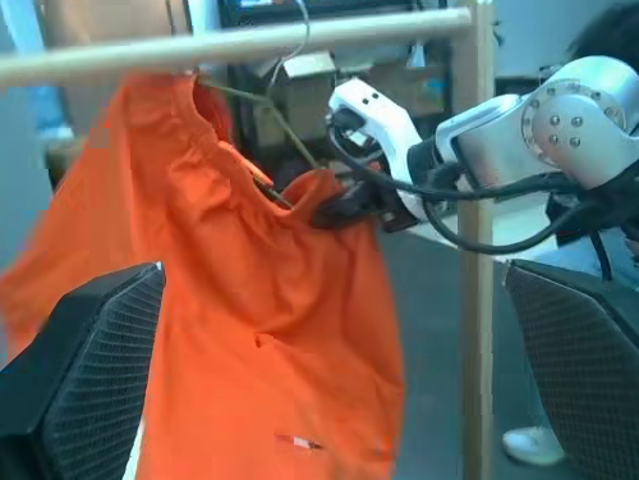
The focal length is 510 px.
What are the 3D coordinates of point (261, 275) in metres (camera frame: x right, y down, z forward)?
(-0.053, 0.032, 0.455)

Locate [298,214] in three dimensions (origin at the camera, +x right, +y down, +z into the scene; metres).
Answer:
(-0.018, -0.022, 0.429)

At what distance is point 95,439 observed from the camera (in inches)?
2.70

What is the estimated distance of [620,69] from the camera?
10.96 inches

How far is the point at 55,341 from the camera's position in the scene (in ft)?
0.225

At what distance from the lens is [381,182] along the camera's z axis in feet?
1.177

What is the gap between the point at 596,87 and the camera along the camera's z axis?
272 mm

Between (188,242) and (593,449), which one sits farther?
(188,242)

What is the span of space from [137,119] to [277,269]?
175mm

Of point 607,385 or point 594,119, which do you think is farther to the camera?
point 594,119

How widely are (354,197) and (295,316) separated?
12.8 cm

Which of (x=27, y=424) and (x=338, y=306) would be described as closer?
(x=27, y=424)

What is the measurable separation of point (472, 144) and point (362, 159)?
0.262ft

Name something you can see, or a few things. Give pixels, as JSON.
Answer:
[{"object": "thin dark wire hanger", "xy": [288, 128]}]

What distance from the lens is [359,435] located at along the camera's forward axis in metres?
0.431

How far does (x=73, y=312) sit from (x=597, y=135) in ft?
0.939

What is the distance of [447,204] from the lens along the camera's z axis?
1.261ft

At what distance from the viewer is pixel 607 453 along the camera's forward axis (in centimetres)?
7.4
